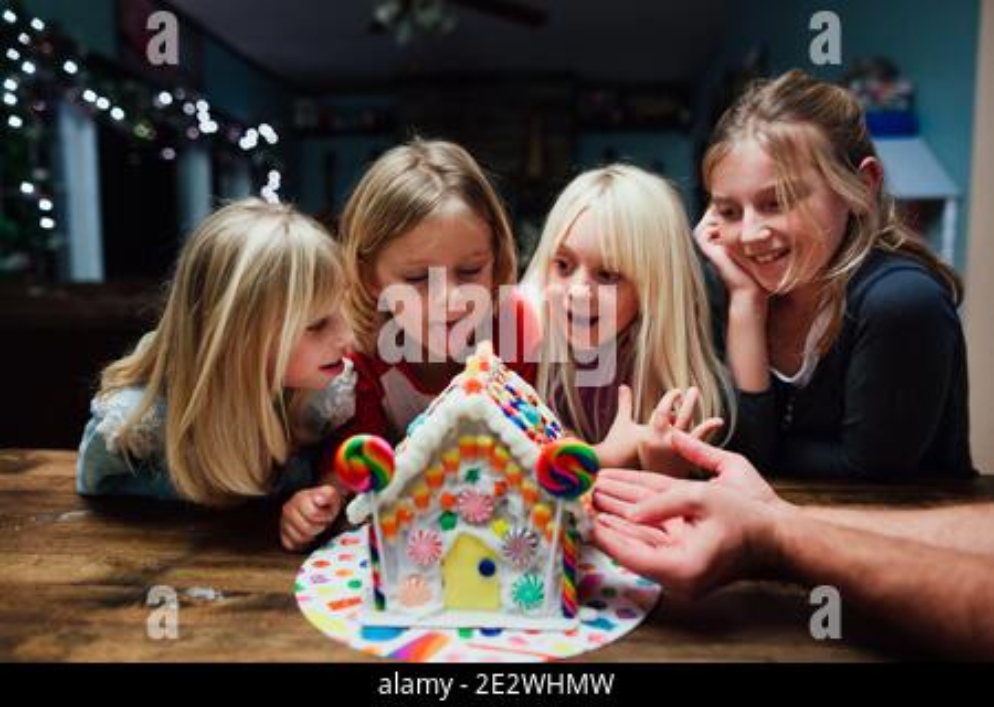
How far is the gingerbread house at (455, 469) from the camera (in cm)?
79.3
